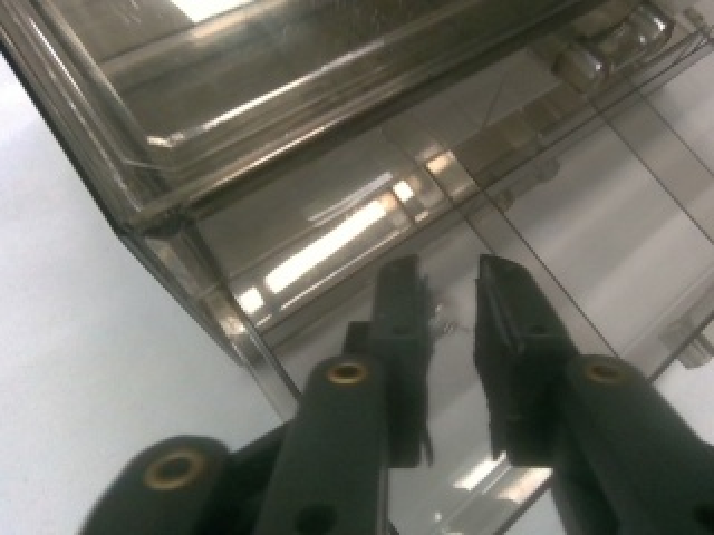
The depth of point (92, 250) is 176 millimeters.
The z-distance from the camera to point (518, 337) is 71 millimeters.
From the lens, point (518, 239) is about 188 millimeters away.
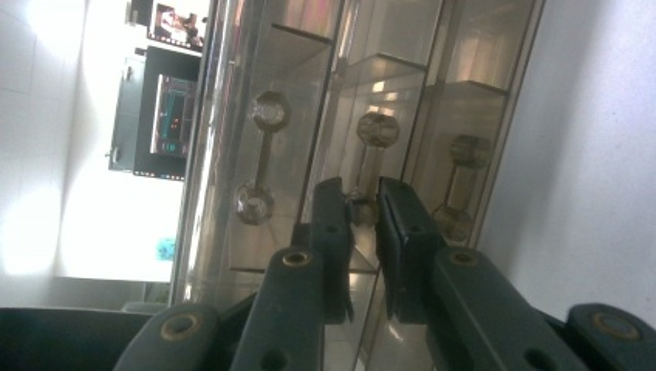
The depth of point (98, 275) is 2828 millimeters.
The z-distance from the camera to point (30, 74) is 2260 millimeters.
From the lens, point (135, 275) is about 2940 millimeters away.
